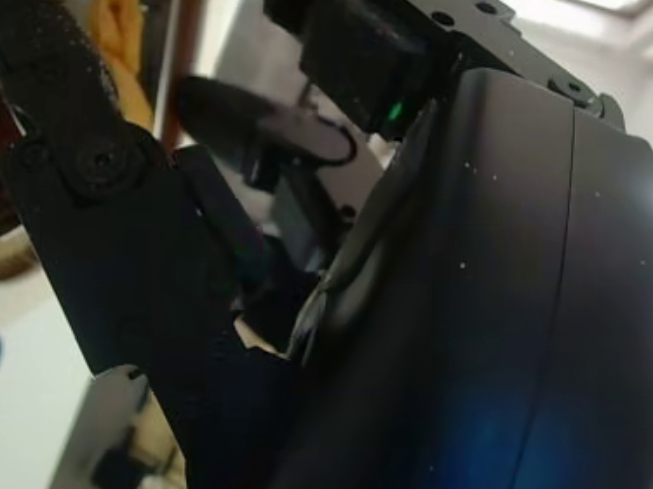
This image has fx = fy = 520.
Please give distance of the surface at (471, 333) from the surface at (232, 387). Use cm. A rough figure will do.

approx. 3 centimetres

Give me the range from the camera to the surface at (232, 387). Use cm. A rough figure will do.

approx. 7 centimetres

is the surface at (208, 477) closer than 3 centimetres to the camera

nope

